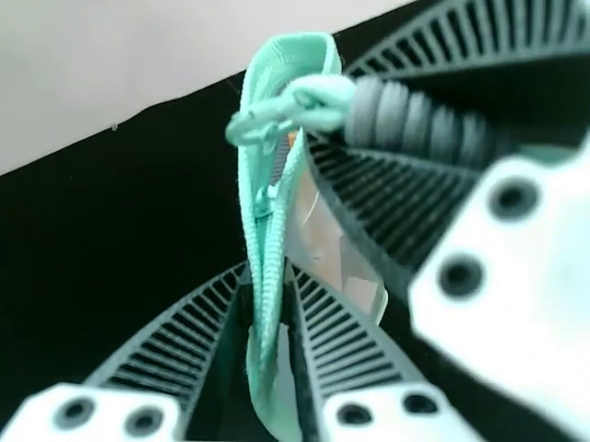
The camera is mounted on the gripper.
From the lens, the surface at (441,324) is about 0.092 metres away.
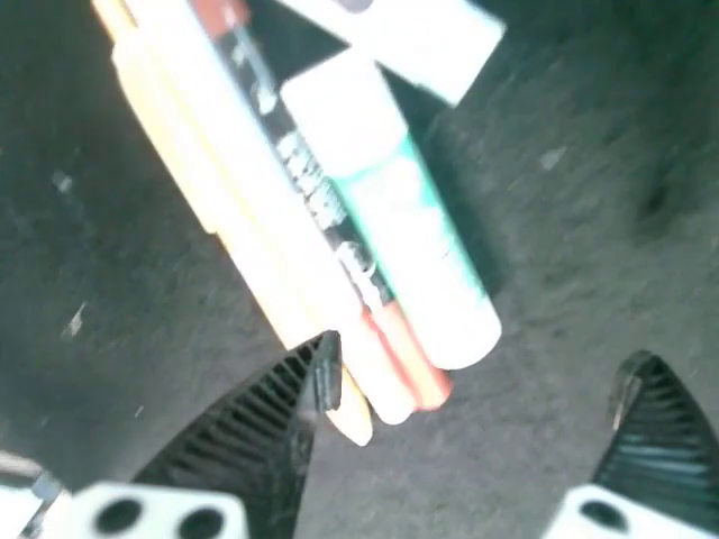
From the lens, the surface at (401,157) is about 0.121 metres away.
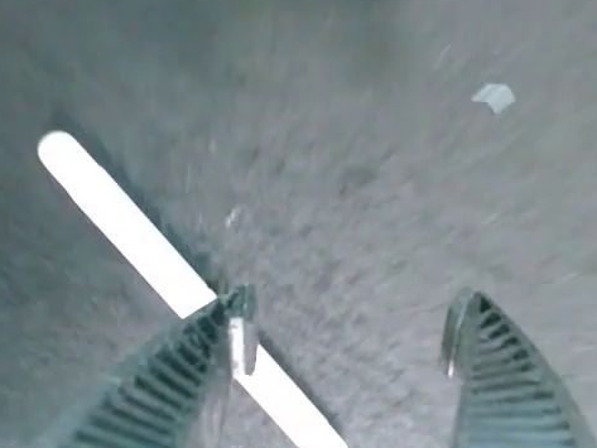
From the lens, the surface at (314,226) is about 0.189 metres away.
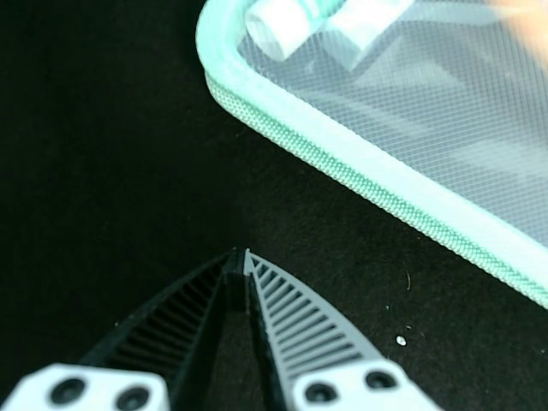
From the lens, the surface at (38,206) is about 0.158 metres away.
